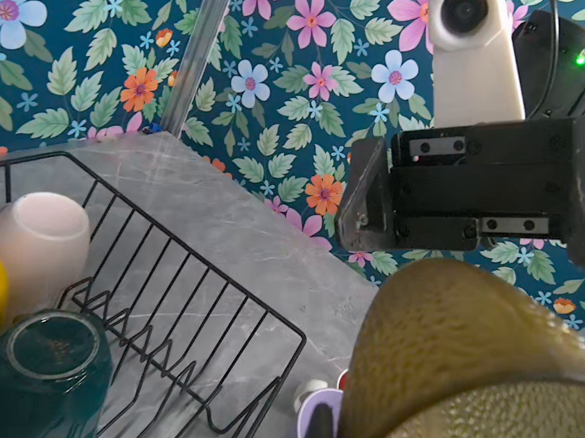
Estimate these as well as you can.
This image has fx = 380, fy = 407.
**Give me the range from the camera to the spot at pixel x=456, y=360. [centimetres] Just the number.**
6.6

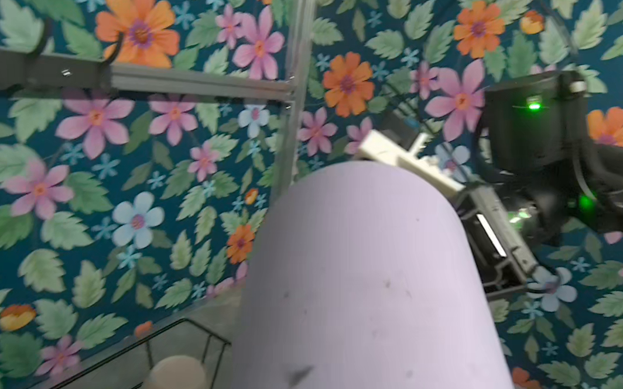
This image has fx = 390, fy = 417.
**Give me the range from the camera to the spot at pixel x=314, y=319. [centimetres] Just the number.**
7.7

